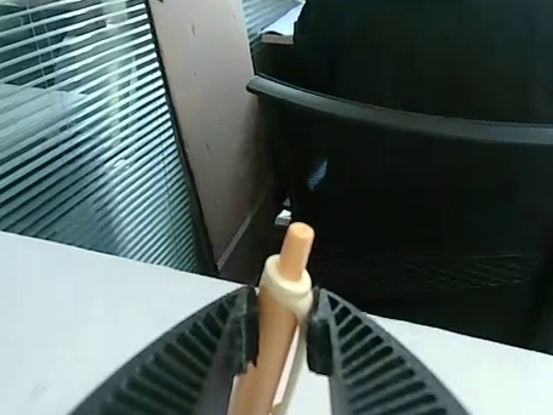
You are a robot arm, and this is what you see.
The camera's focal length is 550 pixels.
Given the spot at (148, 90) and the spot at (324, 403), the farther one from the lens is the spot at (148, 90).
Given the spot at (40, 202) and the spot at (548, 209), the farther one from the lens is the spot at (40, 202).
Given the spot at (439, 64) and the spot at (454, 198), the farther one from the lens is the spot at (439, 64).
